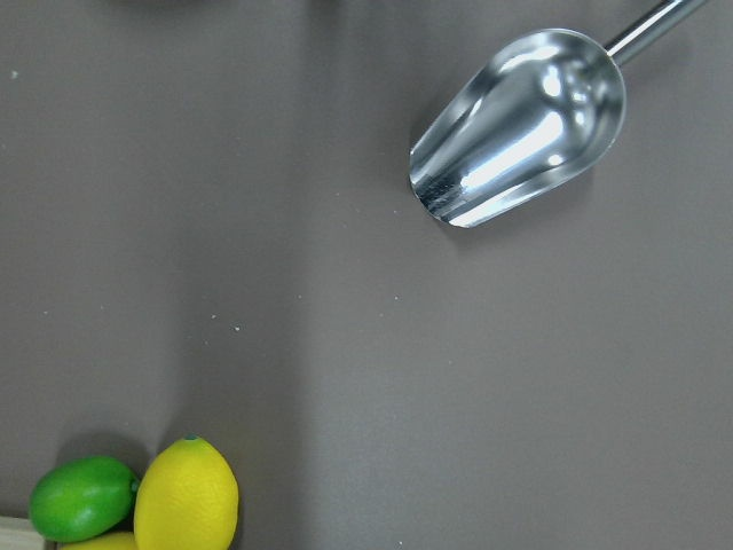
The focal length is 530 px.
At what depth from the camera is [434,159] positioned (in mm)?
368

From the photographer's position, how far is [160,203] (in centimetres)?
38.5

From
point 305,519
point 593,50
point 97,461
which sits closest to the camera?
point 593,50

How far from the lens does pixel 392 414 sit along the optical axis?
15.25 inches

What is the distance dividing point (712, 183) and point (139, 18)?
43.1 cm

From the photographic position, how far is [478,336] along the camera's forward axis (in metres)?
0.385

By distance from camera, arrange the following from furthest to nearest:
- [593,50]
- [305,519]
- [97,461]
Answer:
[305,519], [97,461], [593,50]

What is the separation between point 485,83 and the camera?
13.87 inches

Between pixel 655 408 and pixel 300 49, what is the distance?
0.366 m

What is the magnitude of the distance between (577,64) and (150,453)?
1.325 feet

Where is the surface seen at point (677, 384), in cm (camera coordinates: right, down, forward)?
(22.5, 8.1, 38.5)

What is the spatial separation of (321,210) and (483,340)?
0.152 metres

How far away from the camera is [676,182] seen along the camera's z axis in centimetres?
38.1

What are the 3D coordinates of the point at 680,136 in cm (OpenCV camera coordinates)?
(22.5, -9.8, 38.0)

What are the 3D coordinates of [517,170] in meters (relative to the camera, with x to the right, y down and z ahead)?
(0.101, -0.070, 0.359)

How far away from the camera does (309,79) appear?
38.3 centimetres

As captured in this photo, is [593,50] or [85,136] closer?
[593,50]

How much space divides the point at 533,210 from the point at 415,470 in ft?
0.683

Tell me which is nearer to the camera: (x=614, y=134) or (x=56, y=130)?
(x=614, y=134)

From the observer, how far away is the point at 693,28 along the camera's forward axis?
37.9 cm

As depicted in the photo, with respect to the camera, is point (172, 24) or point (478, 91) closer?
point (478, 91)

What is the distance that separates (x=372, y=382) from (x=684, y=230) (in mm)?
250

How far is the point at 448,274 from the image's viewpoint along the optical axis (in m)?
0.384
